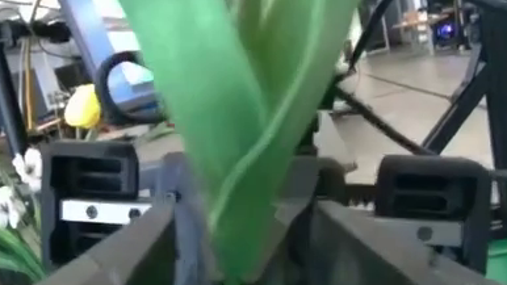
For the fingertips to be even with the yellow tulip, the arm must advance 12.2 in.
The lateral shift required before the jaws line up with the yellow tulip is 5.4 in left.
